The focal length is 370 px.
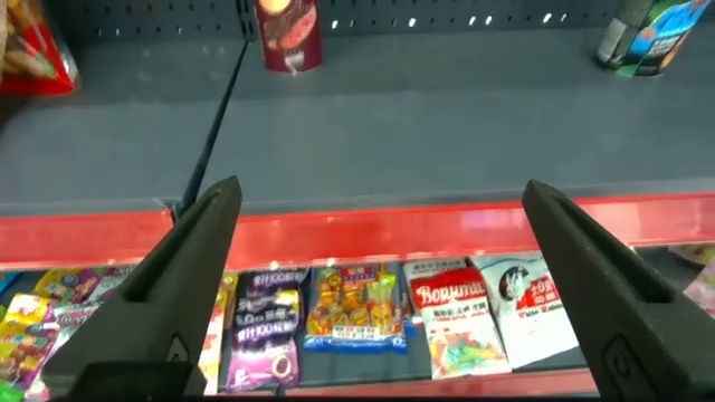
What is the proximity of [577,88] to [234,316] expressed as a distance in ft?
1.914

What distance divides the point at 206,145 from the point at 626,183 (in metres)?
0.325

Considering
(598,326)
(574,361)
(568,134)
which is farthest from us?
(574,361)

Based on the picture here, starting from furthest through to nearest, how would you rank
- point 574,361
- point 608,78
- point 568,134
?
point 574,361 > point 608,78 > point 568,134

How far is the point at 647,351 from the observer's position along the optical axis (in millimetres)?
74

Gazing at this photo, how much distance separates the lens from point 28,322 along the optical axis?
2.019 ft

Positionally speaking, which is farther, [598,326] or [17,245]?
[17,245]

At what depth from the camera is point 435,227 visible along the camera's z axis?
0.840ft

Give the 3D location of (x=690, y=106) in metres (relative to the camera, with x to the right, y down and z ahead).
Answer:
(0.306, -0.095, 0.337)

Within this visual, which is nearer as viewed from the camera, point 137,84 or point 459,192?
point 459,192

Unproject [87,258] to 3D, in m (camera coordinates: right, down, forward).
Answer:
(-0.200, 0.037, 0.270)

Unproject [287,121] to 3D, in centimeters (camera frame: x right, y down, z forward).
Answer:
(-6.3, -7.8, 32.6)

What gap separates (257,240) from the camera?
0.254 m

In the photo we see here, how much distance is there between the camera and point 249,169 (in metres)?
0.280

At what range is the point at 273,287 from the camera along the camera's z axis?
2.131ft

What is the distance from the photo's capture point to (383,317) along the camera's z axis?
597 millimetres

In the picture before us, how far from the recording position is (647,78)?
37.5 centimetres

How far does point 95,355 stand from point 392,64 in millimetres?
394

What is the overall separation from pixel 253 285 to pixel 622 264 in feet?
2.069

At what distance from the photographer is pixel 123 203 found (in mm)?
257

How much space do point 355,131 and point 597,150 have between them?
7.69 inches

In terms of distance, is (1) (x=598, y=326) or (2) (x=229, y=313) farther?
(2) (x=229, y=313)

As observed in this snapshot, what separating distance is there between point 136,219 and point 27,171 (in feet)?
0.363
